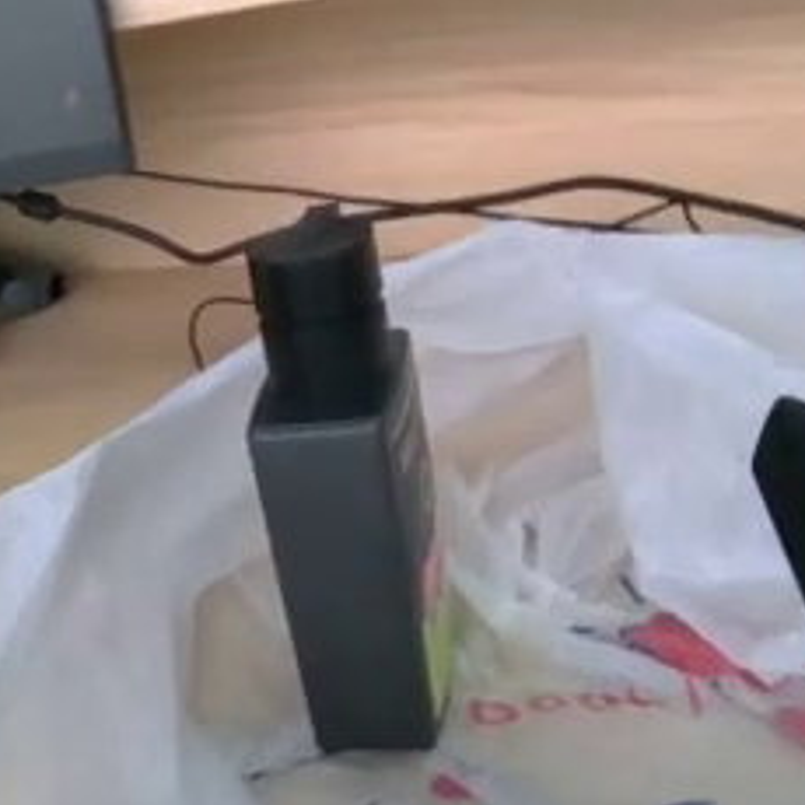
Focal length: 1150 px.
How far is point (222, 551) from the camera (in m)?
0.364
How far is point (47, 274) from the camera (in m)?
0.698
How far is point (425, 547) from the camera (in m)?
0.299
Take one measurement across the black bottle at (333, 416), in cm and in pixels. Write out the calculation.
Real size ~ 13.9 cm
Endpoints: (302, 221), (387, 746)
Size in pixels = sqrt((387 - 302)**2 + (746 - 221)**2) = 532 px
